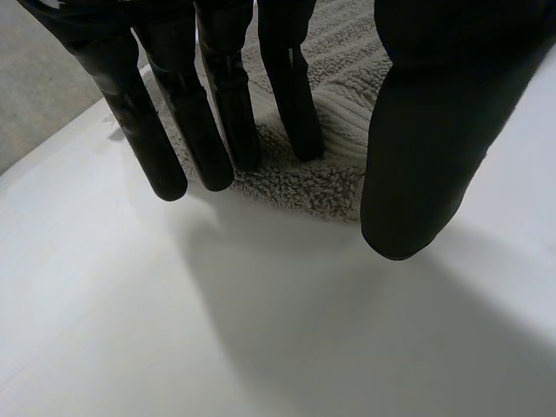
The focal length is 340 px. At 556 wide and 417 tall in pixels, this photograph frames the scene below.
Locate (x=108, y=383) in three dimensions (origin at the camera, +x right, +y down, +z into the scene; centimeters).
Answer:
(-8.5, 8.6, 16.9)

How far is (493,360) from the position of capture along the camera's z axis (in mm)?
126

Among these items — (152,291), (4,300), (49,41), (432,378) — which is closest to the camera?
(432,378)

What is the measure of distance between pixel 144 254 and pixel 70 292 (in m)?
0.054

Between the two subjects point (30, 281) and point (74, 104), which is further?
point (74, 104)

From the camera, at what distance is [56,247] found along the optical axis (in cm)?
25.6

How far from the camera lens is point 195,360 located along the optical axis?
162 mm

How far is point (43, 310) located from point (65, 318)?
0.95 inches

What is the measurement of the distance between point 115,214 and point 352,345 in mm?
202

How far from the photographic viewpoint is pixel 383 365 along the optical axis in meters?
0.136

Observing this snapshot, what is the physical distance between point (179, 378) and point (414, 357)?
4.15 inches

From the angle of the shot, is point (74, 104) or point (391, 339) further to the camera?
point (74, 104)

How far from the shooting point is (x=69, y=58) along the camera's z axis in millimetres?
563

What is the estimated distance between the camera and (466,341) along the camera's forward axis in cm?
13.2

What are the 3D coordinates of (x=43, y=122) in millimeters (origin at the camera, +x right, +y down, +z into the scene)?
(-408, -155, 584)

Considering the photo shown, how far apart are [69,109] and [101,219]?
17.51 inches

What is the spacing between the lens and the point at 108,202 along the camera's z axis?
27.4cm

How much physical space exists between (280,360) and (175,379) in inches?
2.05

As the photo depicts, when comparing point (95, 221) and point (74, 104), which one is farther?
point (74, 104)

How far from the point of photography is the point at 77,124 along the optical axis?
1.867 feet

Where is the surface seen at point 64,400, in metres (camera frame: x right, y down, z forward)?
(-0.109, 0.096, 0.172)

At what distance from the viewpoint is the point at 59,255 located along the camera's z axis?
0.812 ft

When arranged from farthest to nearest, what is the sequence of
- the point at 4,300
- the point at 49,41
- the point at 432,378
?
the point at 49,41, the point at 4,300, the point at 432,378
